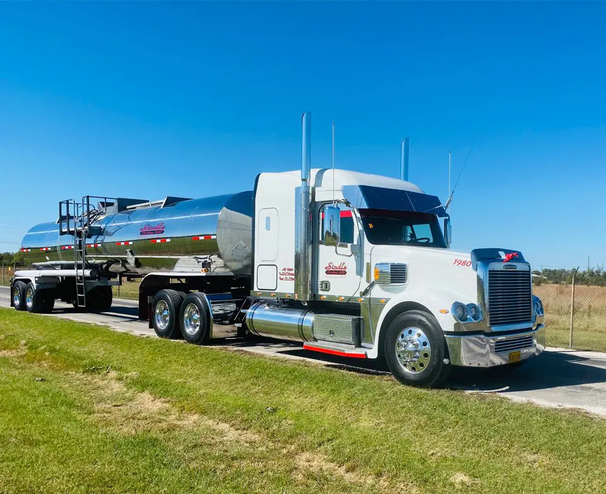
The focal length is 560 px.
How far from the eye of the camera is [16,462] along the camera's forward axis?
4.89 m

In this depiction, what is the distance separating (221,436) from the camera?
18.7 feet

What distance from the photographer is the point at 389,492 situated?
14.5ft

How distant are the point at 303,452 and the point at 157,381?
345 cm

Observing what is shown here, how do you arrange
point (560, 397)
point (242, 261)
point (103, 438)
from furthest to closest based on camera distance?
point (242, 261), point (560, 397), point (103, 438)

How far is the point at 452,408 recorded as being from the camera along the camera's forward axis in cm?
639

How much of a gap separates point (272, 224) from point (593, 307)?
52.8ft

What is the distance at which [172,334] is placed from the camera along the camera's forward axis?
12.6m

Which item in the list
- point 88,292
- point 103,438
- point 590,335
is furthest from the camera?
point 88,292

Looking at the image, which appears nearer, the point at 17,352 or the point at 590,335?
the point at 17,352

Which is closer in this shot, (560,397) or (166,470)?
(166,470)

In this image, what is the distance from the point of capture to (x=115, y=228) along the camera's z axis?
1576 centimetres

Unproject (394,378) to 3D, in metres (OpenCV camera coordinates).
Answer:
(1.35, 1.94, 8.38)

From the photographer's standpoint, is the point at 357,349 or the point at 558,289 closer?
the point at 357,349

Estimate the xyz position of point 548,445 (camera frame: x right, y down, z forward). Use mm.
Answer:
(2303, 1860, 5285)

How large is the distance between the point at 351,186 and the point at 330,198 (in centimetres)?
51

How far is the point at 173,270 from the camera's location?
44.1 feet

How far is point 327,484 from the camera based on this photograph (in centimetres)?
457

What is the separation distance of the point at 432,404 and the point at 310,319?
3552mm

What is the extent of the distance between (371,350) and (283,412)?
8.23 ft

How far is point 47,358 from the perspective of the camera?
1020 cm

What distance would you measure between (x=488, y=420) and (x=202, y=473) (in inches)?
122

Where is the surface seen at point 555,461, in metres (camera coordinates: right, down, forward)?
(2.21, 1.87, 4.93)
